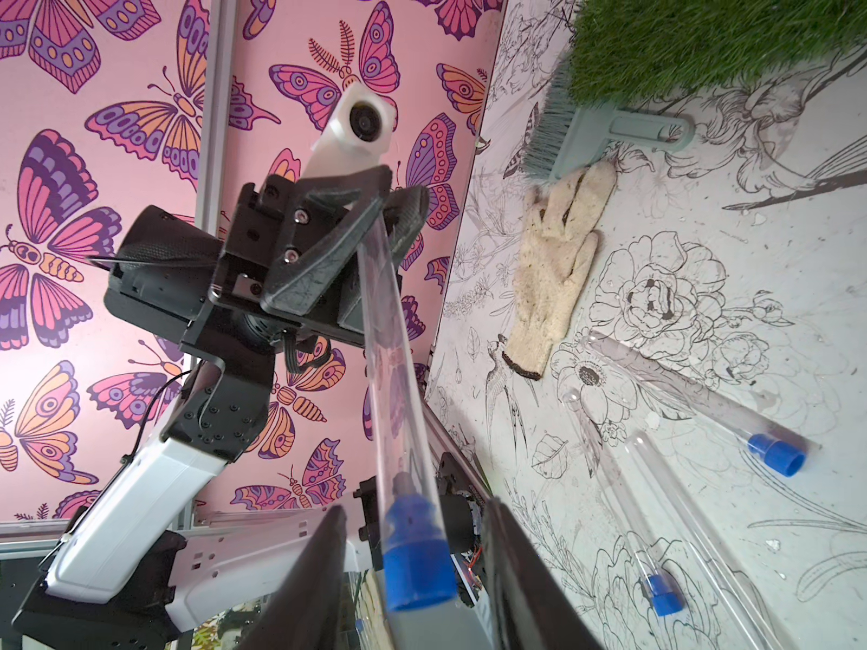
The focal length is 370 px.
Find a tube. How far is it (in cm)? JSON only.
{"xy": [419, 567], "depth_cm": 7.7}
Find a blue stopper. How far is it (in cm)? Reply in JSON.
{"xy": [776, 452], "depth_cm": 20.0}
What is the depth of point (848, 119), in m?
0.197
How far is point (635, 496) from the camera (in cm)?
28.4
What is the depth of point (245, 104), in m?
0.550
